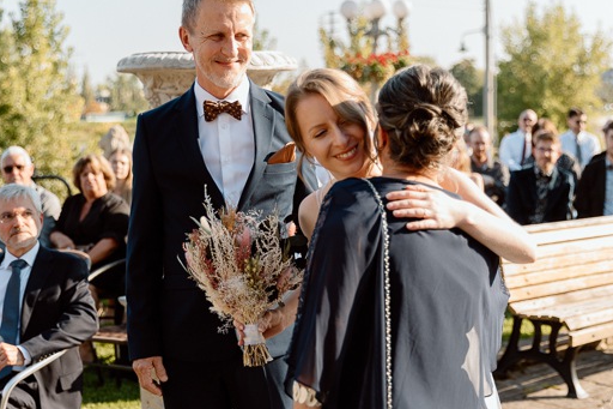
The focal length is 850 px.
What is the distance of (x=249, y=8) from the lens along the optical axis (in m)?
2.58

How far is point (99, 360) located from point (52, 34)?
13.5 meters

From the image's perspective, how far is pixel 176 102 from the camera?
2.74 meters

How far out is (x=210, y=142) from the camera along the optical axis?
2.69 meters

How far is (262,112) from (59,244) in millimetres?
4290

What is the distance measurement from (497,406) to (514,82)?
108 ft

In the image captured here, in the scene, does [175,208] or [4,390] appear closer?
[175,208]

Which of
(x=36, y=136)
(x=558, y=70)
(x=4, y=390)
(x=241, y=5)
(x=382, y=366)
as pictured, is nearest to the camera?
(x=382, y=366)

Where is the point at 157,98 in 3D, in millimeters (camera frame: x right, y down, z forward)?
(-774, -547, 4419)

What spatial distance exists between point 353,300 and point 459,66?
1252 inches

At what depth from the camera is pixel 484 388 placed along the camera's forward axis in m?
2.04

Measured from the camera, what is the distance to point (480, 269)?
1944 millimetres

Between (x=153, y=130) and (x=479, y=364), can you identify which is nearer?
(x=479, y=364)

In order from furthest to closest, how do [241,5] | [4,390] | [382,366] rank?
[4,390], [241,5], [382,366]

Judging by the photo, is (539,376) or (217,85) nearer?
(217,85)

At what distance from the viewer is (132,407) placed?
223 inches

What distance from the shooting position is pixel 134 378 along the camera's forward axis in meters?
6.32

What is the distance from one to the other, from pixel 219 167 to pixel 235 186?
0.08 metres

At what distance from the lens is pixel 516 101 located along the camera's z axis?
33.9m

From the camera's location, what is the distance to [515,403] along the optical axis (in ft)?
17.8

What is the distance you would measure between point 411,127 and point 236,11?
890 millimetres

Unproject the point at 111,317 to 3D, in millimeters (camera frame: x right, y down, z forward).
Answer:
(-1652, 956, 7221)

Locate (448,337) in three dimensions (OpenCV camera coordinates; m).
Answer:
(0.31, 0.29, 1.86)
